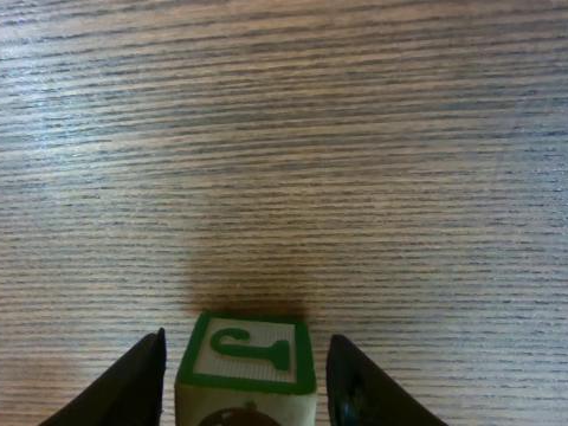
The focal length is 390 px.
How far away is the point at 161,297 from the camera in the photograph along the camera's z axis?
0.106 metres

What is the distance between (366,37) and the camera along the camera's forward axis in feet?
0.289

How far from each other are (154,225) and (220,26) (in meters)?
0.052

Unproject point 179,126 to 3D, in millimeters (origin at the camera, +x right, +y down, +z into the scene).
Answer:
(-26, -22, 93)

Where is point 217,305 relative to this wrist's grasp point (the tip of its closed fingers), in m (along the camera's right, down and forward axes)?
(-0.009, -0.009, 0.012)

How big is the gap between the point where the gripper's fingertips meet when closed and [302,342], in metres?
0.014

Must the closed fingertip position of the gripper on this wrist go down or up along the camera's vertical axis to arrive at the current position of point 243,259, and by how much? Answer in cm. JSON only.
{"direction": "up", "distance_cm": 2.2}

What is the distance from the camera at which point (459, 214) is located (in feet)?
0.325

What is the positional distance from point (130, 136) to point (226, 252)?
1.53 inches

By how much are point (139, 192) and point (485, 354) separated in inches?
4.06

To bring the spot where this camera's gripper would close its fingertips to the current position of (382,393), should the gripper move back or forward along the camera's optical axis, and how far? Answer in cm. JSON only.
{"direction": "back", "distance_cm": 2.8}

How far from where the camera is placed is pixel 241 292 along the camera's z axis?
10.5 centimetres

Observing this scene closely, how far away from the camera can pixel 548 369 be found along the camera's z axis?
0.110 meters

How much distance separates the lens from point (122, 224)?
0.100m

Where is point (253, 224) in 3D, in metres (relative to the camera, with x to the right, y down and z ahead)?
(-0.008, 0.003, 0.100)

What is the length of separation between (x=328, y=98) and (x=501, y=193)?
0.156 feet

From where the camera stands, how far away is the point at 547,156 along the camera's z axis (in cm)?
9.5

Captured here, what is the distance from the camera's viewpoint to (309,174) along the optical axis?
0.316 feet

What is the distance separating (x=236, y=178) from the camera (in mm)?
97

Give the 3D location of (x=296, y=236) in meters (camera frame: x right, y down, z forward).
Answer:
(0.003, 0.006, 0.101)

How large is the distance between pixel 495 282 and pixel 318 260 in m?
0.045
